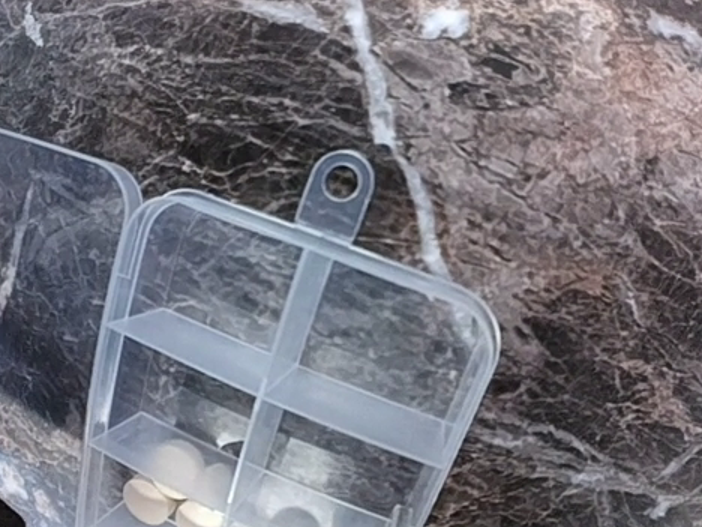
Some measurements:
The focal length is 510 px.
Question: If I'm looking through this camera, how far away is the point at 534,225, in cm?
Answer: 8.8 cm

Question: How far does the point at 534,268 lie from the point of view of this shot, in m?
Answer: 0.089 m

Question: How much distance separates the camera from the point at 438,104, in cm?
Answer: 9.0 cm

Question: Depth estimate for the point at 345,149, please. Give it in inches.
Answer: 3.7 in

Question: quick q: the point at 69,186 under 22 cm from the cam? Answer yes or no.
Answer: yes

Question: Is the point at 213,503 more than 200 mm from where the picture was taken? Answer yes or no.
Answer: no

